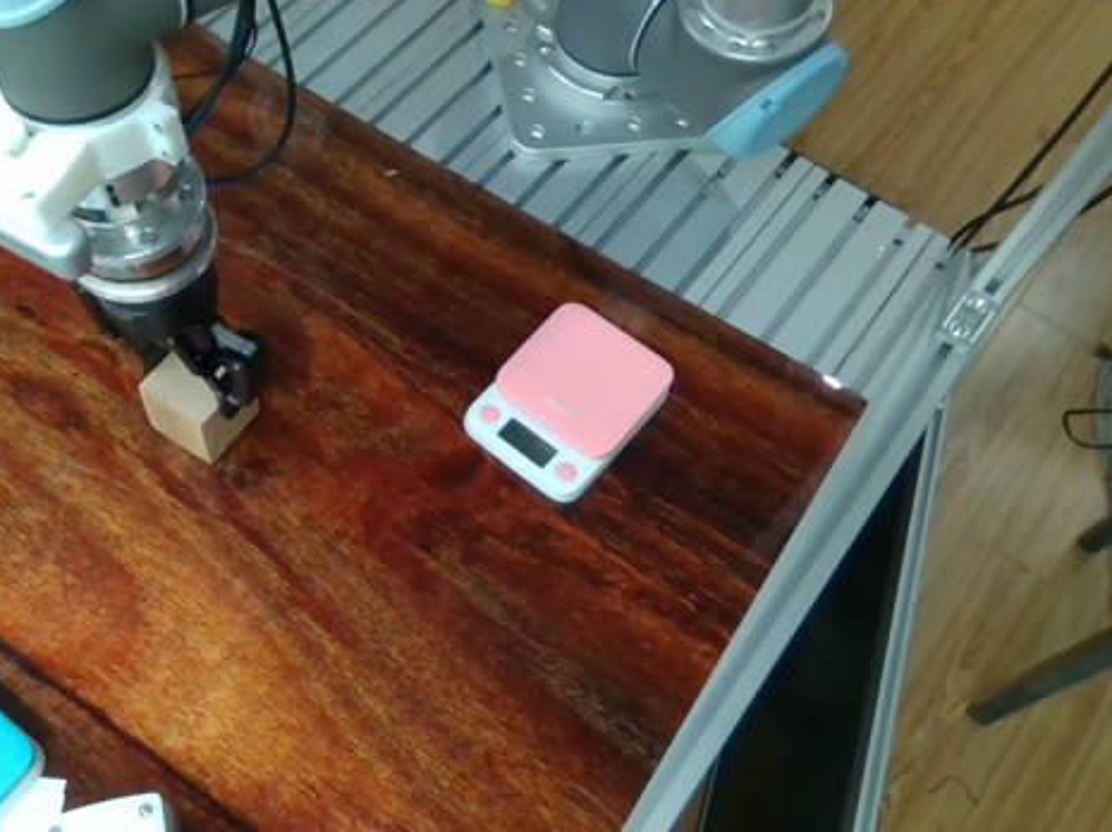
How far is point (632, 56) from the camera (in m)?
0.930
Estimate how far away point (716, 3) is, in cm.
81.0
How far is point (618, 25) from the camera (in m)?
0.926
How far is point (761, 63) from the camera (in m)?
0.827
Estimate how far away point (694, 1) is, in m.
0.841
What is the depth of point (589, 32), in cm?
96.3
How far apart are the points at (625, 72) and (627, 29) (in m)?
0.070
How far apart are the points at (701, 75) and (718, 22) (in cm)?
5.0
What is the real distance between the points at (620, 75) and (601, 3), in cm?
7.8
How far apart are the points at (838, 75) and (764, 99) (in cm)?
8.1
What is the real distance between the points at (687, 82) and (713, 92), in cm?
2.6
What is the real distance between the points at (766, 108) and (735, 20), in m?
0.076
